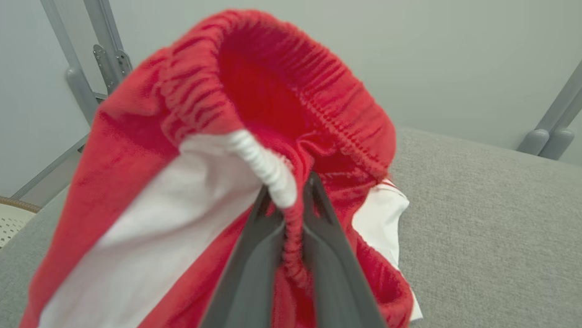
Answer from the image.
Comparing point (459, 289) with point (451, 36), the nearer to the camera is point (459, 289).
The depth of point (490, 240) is 23.0 cm.
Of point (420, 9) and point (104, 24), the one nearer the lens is point (420, 9).
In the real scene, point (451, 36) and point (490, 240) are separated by 41.8 cm, point to point.
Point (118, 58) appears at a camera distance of 72.6 cm.
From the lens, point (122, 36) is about 68.7 cm away.
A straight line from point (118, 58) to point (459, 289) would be 82.4 cm long.
